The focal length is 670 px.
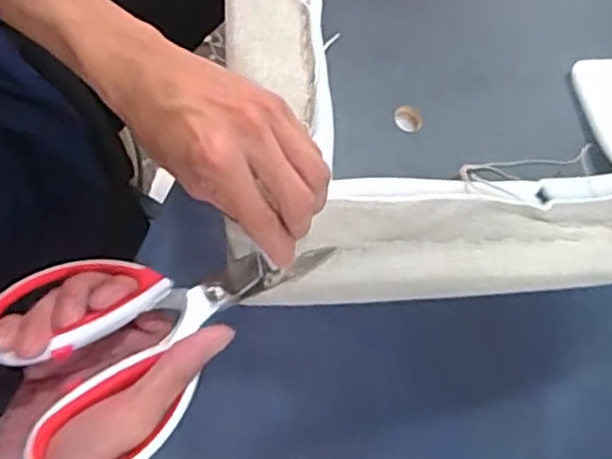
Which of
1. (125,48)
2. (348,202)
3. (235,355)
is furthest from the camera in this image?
(235,355)

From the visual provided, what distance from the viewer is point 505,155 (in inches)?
18.59

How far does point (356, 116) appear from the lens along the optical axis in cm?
46.6

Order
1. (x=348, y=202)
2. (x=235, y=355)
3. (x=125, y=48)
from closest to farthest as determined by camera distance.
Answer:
(x=125, y=48), (x=348, y=202), (x=235, y=355)

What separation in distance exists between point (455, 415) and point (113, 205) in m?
0.33

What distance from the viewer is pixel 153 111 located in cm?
35.3

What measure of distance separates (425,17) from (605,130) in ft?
0.52

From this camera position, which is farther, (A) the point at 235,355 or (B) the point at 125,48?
(A) the point at 235,355

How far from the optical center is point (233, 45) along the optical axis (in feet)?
1.50

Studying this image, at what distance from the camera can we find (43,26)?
35.9 centimetres

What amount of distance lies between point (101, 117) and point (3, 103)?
92 millimetres

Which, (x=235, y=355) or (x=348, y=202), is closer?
(x=348, y=202)

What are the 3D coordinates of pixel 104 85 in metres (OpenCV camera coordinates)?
(-0.110, -0.081, 0.363)

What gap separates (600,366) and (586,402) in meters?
0.03

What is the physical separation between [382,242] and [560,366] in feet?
0.80

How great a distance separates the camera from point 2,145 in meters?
0.43

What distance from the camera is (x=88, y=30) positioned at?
0.36m

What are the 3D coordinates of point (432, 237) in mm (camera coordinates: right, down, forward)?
(83, 2, 439)

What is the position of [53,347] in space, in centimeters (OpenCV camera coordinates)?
(-12.7, 5.5, 36.2)

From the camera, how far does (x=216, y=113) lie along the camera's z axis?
1.108 ft

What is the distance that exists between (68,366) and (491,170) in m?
0.29

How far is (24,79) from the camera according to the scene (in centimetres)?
46.8
